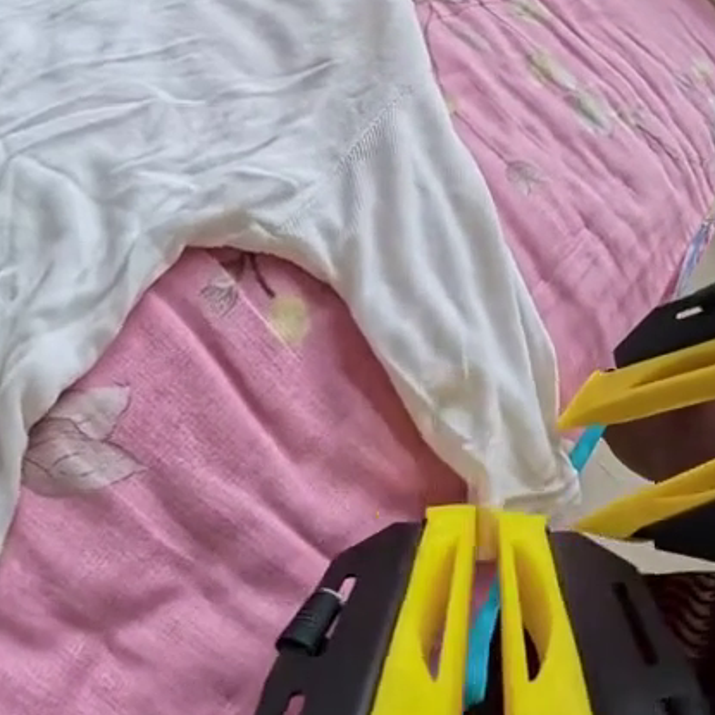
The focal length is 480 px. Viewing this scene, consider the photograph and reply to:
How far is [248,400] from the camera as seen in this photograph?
0.570ft

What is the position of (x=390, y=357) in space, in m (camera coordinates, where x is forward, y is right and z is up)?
(0.188, 0.012, 0.000)

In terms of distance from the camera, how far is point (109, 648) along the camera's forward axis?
0.141 metres

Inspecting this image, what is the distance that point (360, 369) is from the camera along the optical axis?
188 millimetres

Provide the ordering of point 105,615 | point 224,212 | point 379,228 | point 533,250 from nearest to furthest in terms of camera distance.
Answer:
point 105,615, point 224,212, point 379,228, point 533,250

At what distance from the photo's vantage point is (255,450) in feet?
0.558

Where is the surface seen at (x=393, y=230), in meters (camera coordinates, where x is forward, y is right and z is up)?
(0.202, 0.013, 0.052)

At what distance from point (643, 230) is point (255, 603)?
0.289 m

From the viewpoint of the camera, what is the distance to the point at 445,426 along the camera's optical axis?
0.191 m

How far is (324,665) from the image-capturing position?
0.234ft

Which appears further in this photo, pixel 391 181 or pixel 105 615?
pixel 391 181

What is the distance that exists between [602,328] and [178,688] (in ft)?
0.835

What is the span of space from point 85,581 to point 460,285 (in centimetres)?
18.0

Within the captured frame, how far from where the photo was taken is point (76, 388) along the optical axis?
15.7 centimetres

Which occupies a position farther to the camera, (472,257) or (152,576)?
(472,257)

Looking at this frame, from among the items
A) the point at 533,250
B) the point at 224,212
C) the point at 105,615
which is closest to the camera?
the point at 105,615

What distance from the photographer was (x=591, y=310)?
0.772ft

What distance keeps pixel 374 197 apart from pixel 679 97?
319 mm

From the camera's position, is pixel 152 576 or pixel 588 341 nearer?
pixel 152 576

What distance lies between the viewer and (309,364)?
183 millimetres

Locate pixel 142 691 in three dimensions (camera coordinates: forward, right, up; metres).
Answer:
(0.137, -0.084, -0.106)

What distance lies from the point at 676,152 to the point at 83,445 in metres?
0.396

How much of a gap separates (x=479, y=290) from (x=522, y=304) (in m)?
0.022
